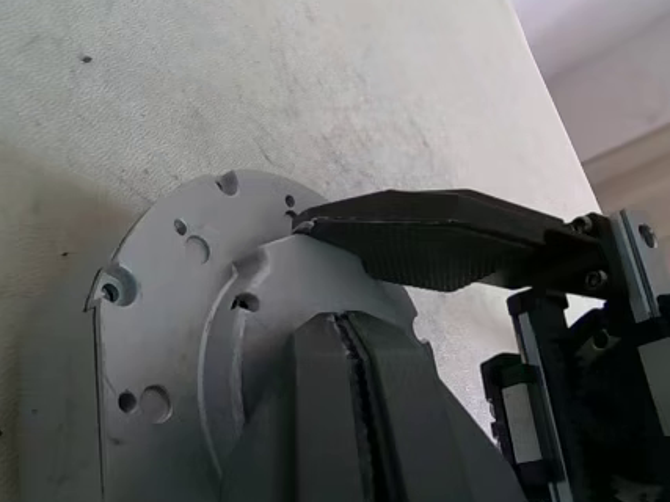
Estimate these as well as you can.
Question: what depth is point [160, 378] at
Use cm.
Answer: roughly 8.7 centimetres

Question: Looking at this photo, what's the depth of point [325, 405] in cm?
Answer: roughly 7.1 centimetres

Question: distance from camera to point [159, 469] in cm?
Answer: roughly 8.0 centimetres

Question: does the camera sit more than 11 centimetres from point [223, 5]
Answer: yes

